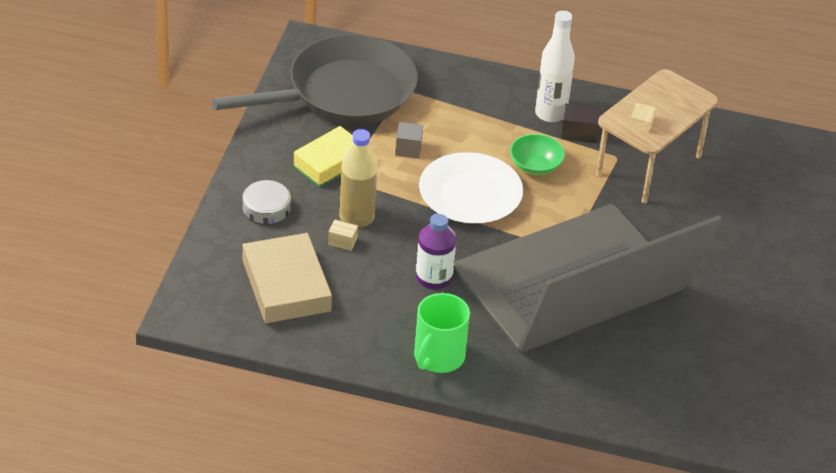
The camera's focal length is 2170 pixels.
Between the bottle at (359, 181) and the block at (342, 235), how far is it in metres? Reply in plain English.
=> approx 0.10 m
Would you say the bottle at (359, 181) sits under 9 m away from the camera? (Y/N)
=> Y.
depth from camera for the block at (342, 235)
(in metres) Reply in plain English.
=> It's roughly 3.80 m from the lens.
